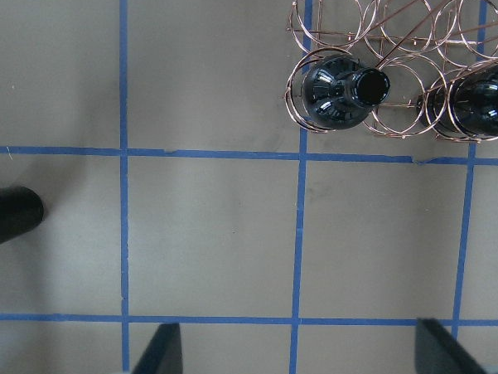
Query: Is it a move to the right to line the TCP up with the bottle at (x=328, y=83)?
Result: Yes.
Query: What is the projected distance from the fingertips to the bottle at (x=328, y=83) along the approach direction? Give it in inches.
Result: 7.9 inches.
Query: in gripper-cam coordinates, is the bottle at (x=328, y=83) an up move or a down move?
Result: Up.
